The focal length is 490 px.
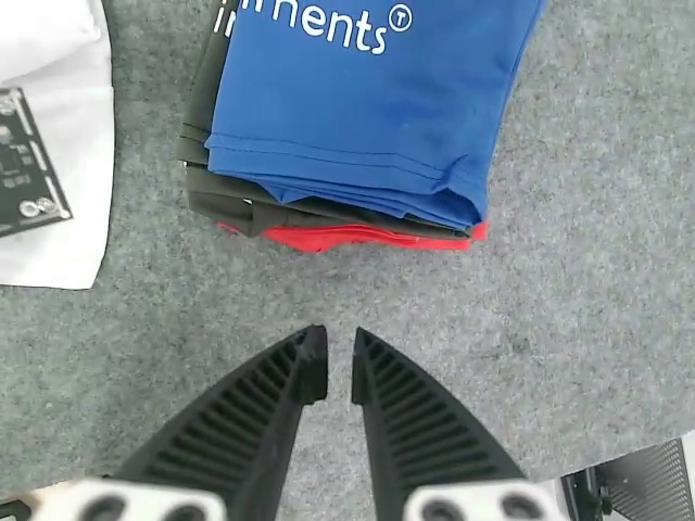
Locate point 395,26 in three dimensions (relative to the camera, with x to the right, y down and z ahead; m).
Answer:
(0.019, -0.119, 0.249)

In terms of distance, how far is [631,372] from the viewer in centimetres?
35.7

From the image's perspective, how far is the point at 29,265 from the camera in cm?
25.2

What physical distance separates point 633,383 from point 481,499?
0.342 metres

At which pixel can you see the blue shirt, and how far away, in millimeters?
[369,98], 241 millimeters

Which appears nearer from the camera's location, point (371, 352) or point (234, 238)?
point (371, 352)

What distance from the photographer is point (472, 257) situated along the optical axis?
31.8 cm

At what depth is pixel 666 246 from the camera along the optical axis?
355mm

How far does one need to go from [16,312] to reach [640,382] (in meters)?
0.402

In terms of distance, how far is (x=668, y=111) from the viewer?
1.130ft

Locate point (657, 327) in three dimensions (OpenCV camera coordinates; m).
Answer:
(0.219, 0.049, 0.359)

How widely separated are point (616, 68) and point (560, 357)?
0.199 meters

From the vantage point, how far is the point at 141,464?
8.4 cm

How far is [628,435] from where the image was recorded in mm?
362

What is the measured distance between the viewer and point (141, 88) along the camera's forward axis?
259mm

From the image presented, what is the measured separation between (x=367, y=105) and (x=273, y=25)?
5.8 cm

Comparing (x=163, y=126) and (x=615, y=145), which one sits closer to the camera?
(x=163, y=126)
